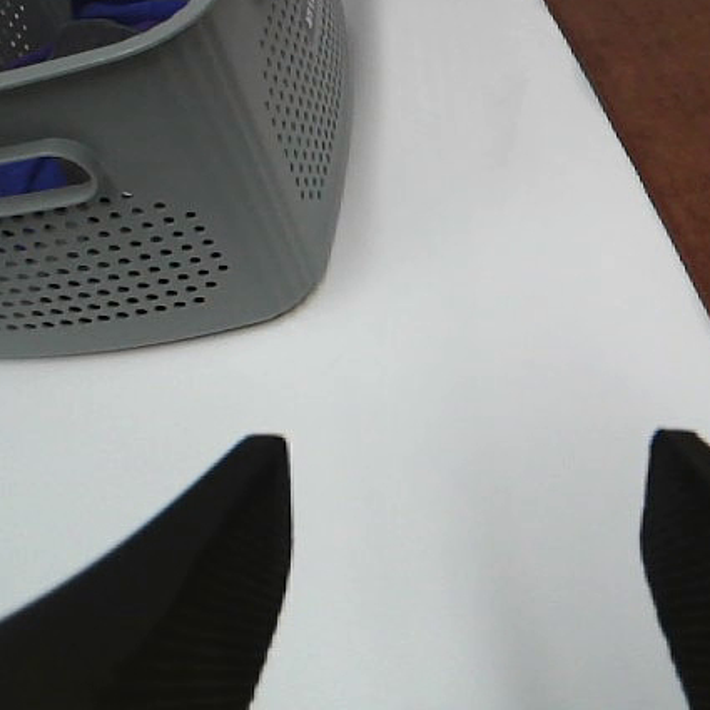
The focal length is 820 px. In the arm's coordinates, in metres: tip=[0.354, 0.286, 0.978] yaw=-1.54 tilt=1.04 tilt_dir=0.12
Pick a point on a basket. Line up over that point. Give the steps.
Basket: pixel (202, 126)
Going straight down, the gripper lands: below the image
Gap right in the image ≈ -0.126 m
Gap up in the image ≈ 0.221 m
Image right, in the arm's axes = (cos(yaw), sin(yaw)) = (cos(-1.54), sin(-1.54)) = (0.031, -1.000)
Image up, in the arm's axes = (-sin(yaw), cos(yaw)) = (1.000, 0.031)
Move = gap right × image right + gap up × image up = -0.126 × (0.031, -1.000) + 0.221 × (1.000, 0.031) = (0.217, 0.133) m
Target = tip + move = (0.354, 0.286) + (0.217, 0.133) = (0.571, 0.419) m
Length of the move = √(0.217² + 0.133²) = 0.255 m
Lined up before moving (within 0.02 m)? 0.255 ≥ 0.02, so no
